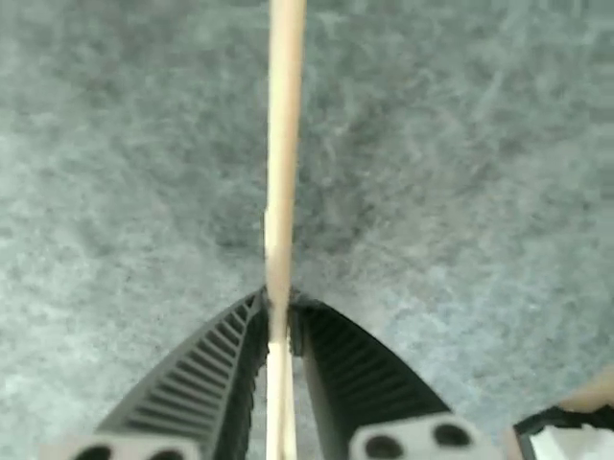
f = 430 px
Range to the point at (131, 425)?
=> 3.1 inches.
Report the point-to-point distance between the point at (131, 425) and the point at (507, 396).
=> 5.5 inches.
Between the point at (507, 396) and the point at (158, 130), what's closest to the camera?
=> The point at (158, 130).
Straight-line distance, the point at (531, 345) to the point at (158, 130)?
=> 5.5 inches.
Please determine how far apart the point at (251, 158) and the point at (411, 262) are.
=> 2.3 inches.
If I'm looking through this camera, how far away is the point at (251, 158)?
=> 4.6 inches.
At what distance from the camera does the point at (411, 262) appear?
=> 5.3 inches.
